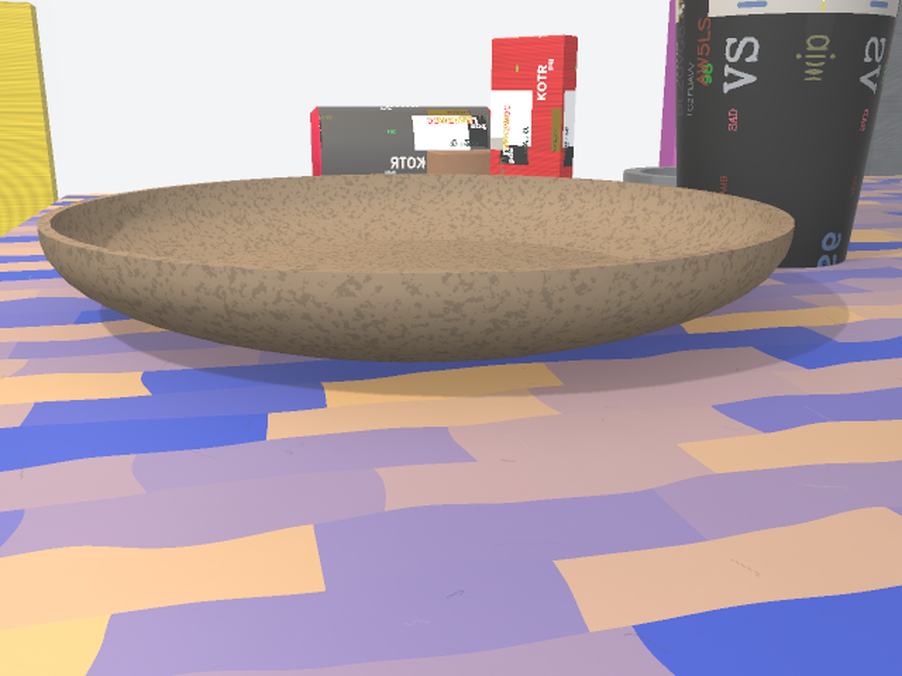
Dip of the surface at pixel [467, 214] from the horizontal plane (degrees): 38 degrees
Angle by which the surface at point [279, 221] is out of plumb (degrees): 53 degrees
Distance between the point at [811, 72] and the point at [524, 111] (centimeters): 15.7 centimetres
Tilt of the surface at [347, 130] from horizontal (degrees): 55 degrees
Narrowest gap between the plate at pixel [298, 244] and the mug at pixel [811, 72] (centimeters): 1.3 centimetres
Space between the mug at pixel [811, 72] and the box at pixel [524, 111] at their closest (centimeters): 5.8 centimetres
